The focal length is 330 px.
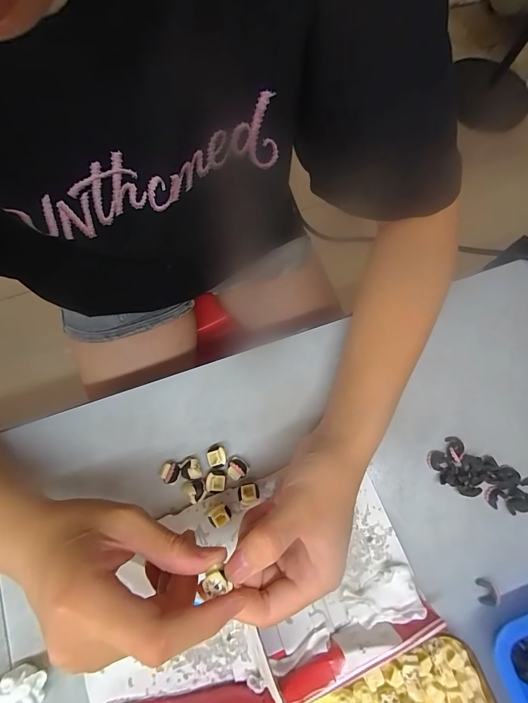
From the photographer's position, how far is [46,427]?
0.270 meters

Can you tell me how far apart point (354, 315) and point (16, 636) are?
343mm

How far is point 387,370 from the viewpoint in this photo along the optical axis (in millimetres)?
234

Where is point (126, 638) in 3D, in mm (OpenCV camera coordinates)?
(-57, 119, 138)

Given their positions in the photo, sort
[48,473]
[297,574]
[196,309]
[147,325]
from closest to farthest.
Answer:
[297,574], [48,473], [147,325], [196,309]

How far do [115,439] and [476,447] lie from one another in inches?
11.70

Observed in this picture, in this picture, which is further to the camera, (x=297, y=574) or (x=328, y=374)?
(x=328, y=374)

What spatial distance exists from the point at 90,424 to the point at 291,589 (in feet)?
0.642

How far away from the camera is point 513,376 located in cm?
30.1

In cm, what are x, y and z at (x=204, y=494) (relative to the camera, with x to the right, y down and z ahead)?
(-4.5, 10.8, 25.2)

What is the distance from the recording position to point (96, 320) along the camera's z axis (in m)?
0.438

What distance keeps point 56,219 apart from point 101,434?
0.572 feet

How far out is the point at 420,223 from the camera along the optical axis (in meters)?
0.269

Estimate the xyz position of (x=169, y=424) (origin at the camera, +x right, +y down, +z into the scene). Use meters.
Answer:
(-0.079, 0.060, 0.277)

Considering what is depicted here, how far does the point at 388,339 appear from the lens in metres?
0.243

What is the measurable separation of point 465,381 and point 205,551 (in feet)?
0.842

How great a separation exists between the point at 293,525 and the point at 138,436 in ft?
0.515

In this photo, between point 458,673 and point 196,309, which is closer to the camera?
point 458,673

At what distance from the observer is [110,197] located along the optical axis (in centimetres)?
27.5

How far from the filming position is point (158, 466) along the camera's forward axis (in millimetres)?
265

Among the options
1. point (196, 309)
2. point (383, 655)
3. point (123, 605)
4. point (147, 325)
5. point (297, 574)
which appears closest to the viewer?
point (123, 605)

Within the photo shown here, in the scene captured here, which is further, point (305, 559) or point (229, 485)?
point (229, 485)

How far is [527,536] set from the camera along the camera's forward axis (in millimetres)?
262
